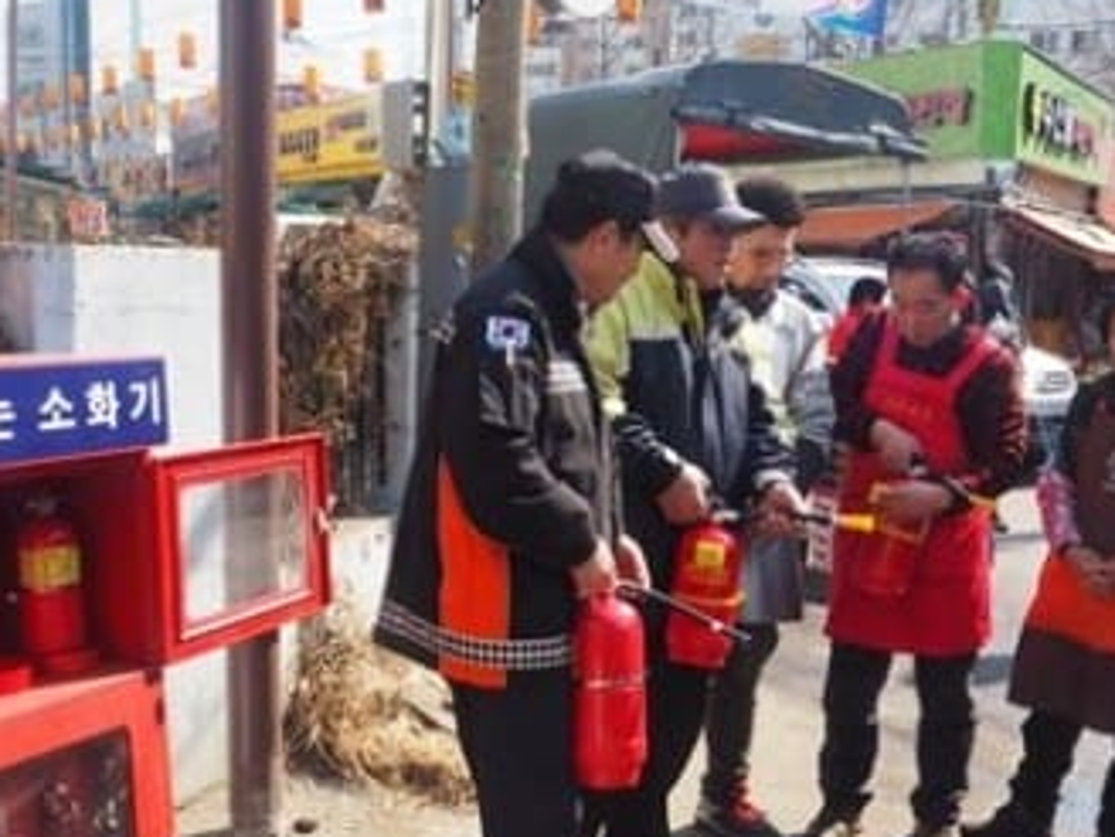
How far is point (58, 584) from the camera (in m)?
3.158
